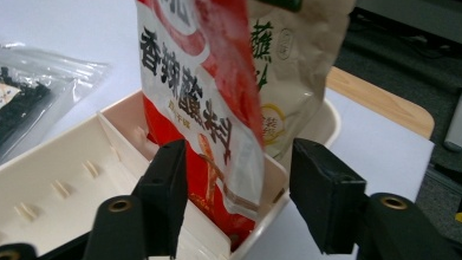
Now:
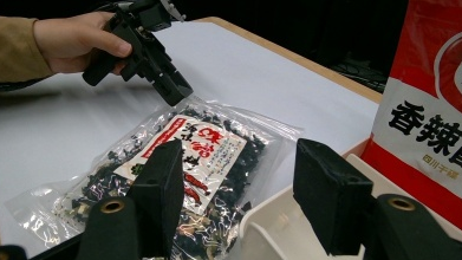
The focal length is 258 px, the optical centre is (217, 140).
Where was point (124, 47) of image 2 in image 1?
out of view
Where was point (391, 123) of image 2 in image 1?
[143, 61]
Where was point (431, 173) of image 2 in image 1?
[177, 123]
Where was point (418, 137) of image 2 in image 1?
[162, 77]
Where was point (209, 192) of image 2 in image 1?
out of view
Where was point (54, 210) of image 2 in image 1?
out of view
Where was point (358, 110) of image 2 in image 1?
hidden
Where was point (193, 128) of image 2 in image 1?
out of view
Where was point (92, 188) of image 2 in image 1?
out of view
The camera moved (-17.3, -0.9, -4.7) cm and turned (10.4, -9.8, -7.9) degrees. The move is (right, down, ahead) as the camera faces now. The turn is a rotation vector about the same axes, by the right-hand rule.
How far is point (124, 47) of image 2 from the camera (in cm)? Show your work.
Match in image 1: out of view, so can't triangulate
Estimated depth: about 31.5 cm
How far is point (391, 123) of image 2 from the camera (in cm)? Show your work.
Match in image 1: (143, 61)
Lens distortion: small
Without the rotation = (143, 61) rotated by (-10.4, 9.8, 7.9) degrees = (198, 106)
Disparity in x = 198 - 391 = -193 px
Pixels from centre = 198 - 217 = -19 px
Depth = (focal length * move right - pixels from centre * move ahead) / disparity = (258 * (-17.3) - (-19) * (-4.7)) / (-193) = (-4463.4 - 89.3) / (-193) = -4552.7 / (-193) = 23.6 cm
